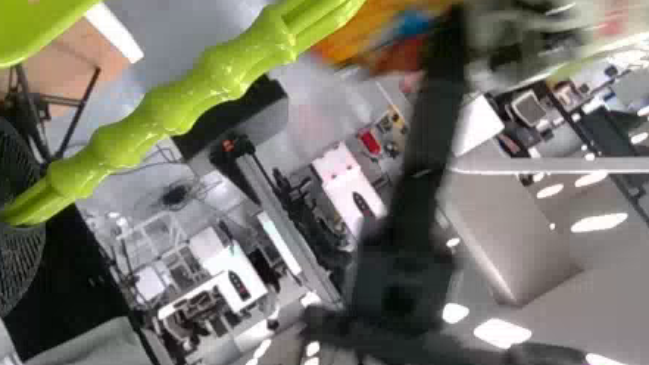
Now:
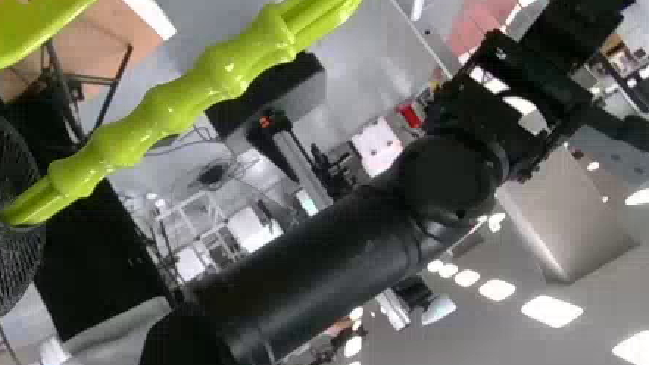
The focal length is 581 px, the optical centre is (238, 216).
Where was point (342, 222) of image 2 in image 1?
moved
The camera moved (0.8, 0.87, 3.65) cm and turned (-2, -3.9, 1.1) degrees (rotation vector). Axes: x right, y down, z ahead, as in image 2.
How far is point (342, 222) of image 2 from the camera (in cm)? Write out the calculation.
Match in image 1: it moved, so can't triangulate
Depth by eye ≈ 41.5 cm
